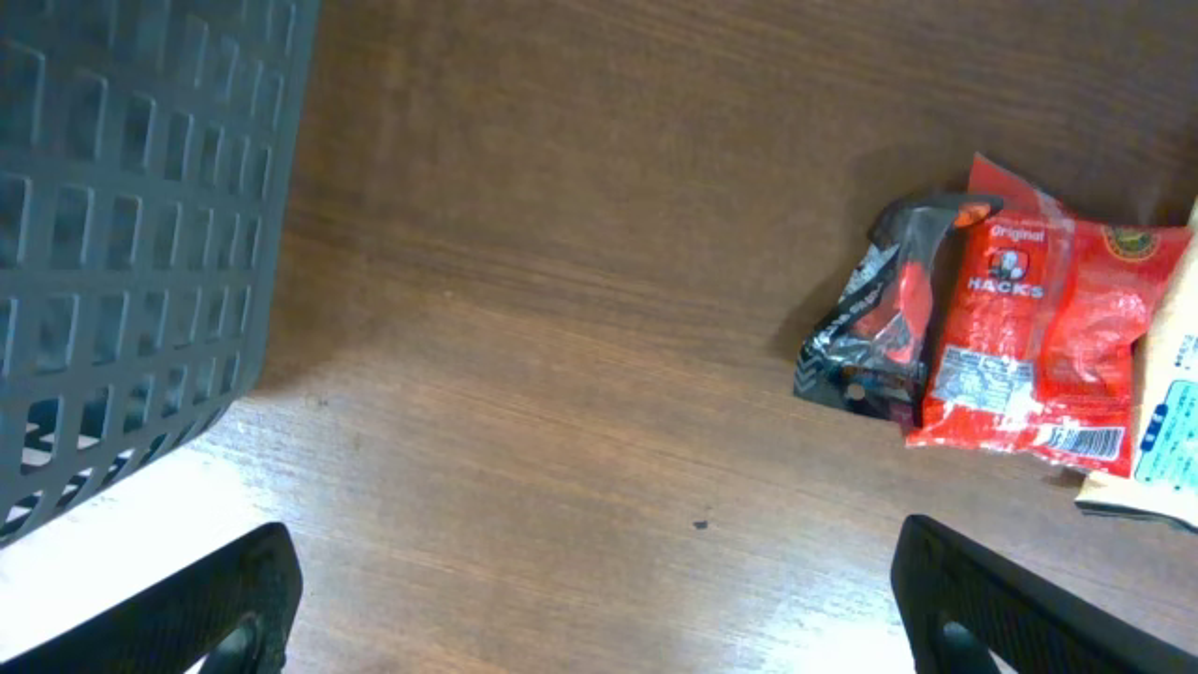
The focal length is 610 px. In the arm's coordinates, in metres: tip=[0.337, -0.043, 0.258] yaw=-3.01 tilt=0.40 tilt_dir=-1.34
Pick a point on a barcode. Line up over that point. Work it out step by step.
Barcode: at (1092, 442)
Going straight down, the gripper lands at: (618, 366)
Error right in the image ≈ 0.255 m
Error up in the image ≈ -0.034 m
Image right, in the arm's axes = (cos(yaw), sin(yaw)) = (cos(-3.01), sin(-3.01)) = (-0.991, -0.131)
Image up, in the arm's axes = (-sin(yaw), cos(yaw)) = (0.131, -0.991)
Move = error right · image right + error up · image up = 0.255 · (-0.991, -0.131) + (-0.034) · (0.131, -0.991) = (-0.257, 0.000) m
Goal = tip + move = (0.337, -0.043) + (-0.257, 0.000) = (0.080, -0.043) m
Length of the move = √((-0.257)² + 0.000²) = 0.257 m
Already lined up (within 0.02 m)? 0.257 ≥ 0.02, so no
